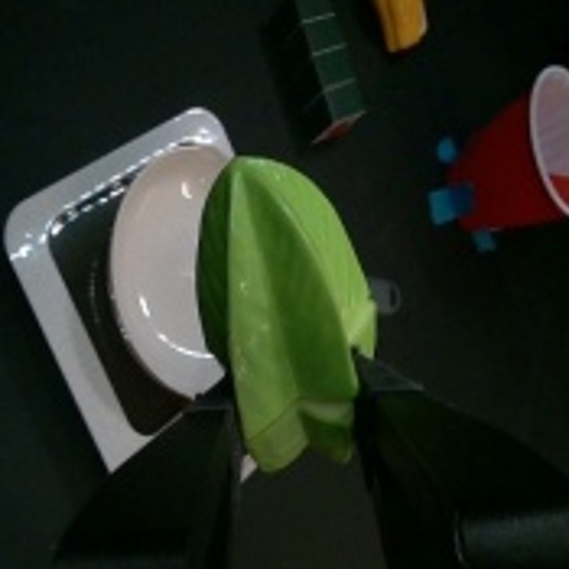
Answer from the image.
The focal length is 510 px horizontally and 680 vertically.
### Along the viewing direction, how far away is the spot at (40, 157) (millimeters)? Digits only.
320

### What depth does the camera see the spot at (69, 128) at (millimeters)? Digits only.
332

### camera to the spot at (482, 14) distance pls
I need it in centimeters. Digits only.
59.3

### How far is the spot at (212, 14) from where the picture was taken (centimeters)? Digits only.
40.4

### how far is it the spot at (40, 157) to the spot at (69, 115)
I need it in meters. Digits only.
0.030

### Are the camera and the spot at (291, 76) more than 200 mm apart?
Yep

